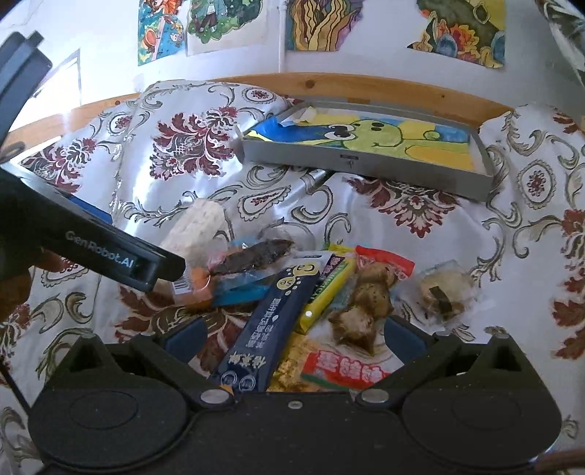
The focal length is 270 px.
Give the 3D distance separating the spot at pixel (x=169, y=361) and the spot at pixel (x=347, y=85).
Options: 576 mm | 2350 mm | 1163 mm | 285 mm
576 mm

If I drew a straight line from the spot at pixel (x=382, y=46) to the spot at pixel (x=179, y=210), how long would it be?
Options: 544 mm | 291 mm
544 mm

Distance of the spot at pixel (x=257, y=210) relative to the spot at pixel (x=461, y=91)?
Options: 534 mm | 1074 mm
534 mm

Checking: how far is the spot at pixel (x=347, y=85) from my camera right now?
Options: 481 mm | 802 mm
481 mm

